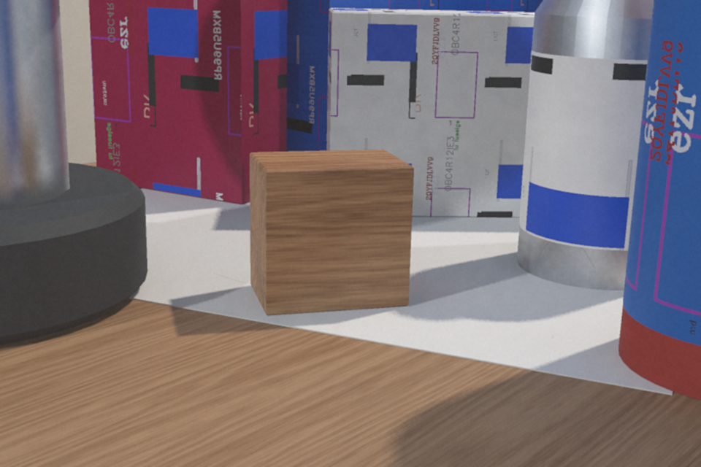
Q: Depth-wise, pixel column 683, row 367 or the block at pixel column 330, row 230: which comes first?
A: pixel column 683, row 367
Q: How far into the scene is pixel column 83, row 52, counting from the camera?
A: 360.0 centimetres
Q: Report the depth value at pixel column 492, row 144.
A: 43.3 centimetres
Q: Pixel column 582, row 194 — depth?
A: 33.6 centimetres
Q: Give me the direct distance from the block at pixel column 330, row 230 to pixel column 83, row 52.
A: 351.3 centimetres
Q: Distance of pixel column 507, row 4 from the lens?
A: 56.1 centimetres
